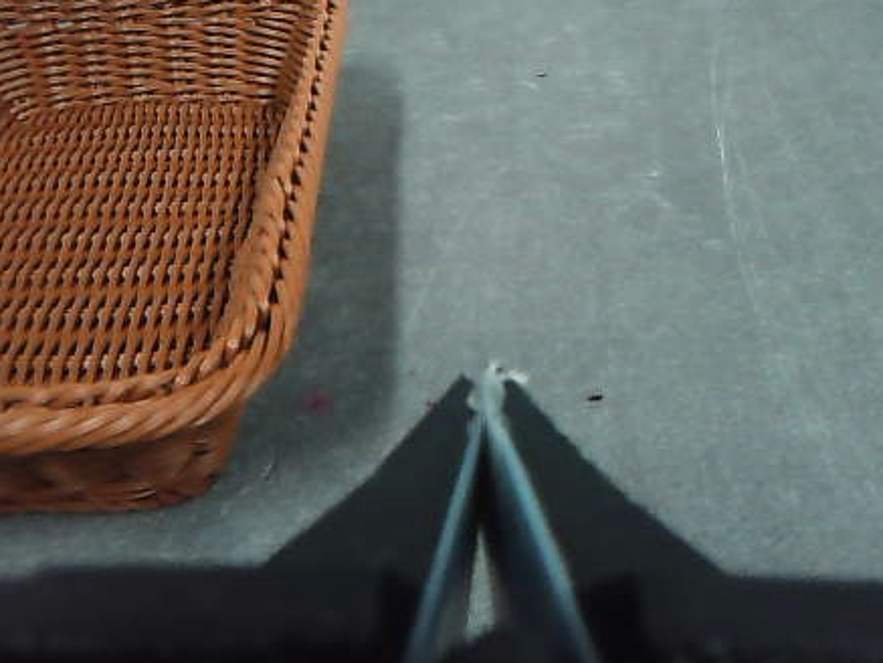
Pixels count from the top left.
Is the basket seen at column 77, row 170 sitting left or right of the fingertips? Hmm, left.
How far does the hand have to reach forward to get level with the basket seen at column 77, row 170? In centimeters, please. Looks like 25.3 cm.
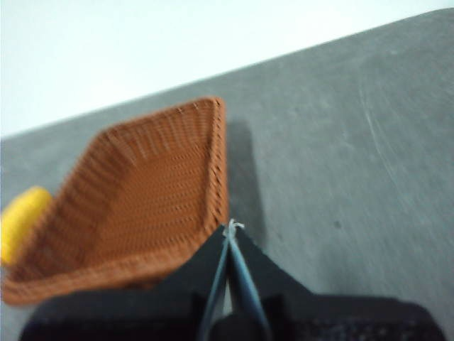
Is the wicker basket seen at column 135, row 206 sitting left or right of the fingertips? Hmm, left.
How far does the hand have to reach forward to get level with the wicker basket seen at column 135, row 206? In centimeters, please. Looks like 22.8 cm.
